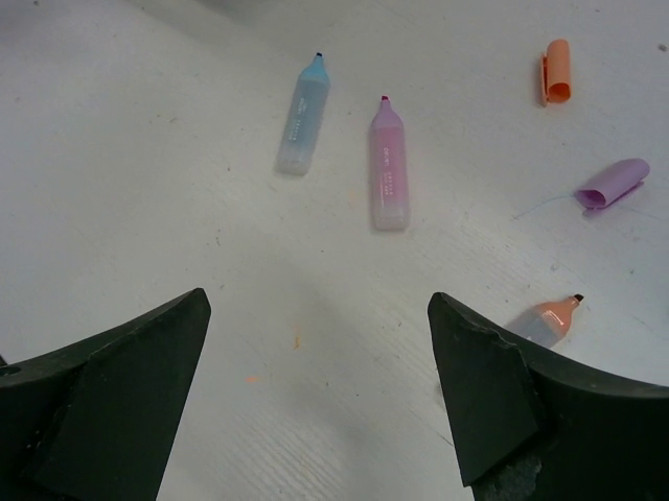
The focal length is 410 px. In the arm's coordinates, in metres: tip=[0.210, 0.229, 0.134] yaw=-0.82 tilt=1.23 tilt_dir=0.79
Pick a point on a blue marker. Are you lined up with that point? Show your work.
Blue marker: at (300, 135)
Going straight down, the gripper lands at: (342, 344)
Error right in the image ≈ -0.030 m
Error up in the image ≈ 0.147 m
Image right, in the arm's axes = (cos(yaw), sin(yaw)) = (cos(-0.82), sin(-0.82)) = (0.682, -0.731)
Image up, in the arm's axes = (-sin(yaw), cos(yaw)) = (0.731, 0.682)
Move = error right × image right + error up × image up = -0.030 × (0.682, -0.731) + 0.147 × (0.731, 0.682) = (0.087, 0.122) m
New position = tip + move = (0.210, 0.229) + (0.087, 0.122) = (0.297, 0.351) m
Length of the move = √(0.087² + 0.122²) = 0.150 m
Lined up (within 0.02 m)? 0.150 ≥ 0.02, so no
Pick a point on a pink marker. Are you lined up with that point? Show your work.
Pink marker: at (387, 135)
Going straight down, the gripper lands at: (342, 344)
Error right in the image ≈ 0.032 m
Error up in the image ≈ 0.143 m
Image right, in the arm's axes = (cos(yaw), sin(yaw)) = (cos(-0.82), sin(-0.82)) = (0.682, -0.731)
Image up, in the arm's axes = (-sin(yaw), cos(yaw)) = (0.731, 0.682)
Move = error right × image right + error up × image up = 0.032 × (0.682, -0.731) + 0.143 × (0.731, 0.682) = (0.126, 0.074) m
New position = tip + move = (0.210, 0.229) + (0.126, 0.074) = (0.336, 0.303) m
Length of the move = √(0.126² + 0.074²) = 0.146 m
Lined up (within 0.02 m)? 0.146 ≥ 0.02, so no
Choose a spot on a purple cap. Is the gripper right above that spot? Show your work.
Purple cap: at (619, 180)
Going straight down, the gripper lands at: (342, 344)
Error right in the image ≈ 0.176 m
Error up in the image ≈ 0.097 m
Image right, in the arm's axes = (cos(yaw), sin(yaw)) = (cos(-0.82), sin(-0.82)) = (0.682, -0.731)
Image up, in the arm's axes = (-sin(yaw), cos(yaw)) = (0.731, 0.682)
Move = error right × image right + error up × image up = 0.176 × (0.682, -0.731) + 0.097 × (0.731, 0.682) = (0.191, -0.063) m
New position = tip + move = (0.210, 0.229) + (0.191, -0.063) = (0.401, 0.166) m
Length of the move = √(0.191² + (-0.063)²) = 0.201 m
Lined up (within 0.02 m)? 0.201 ≥ 0.02, so no
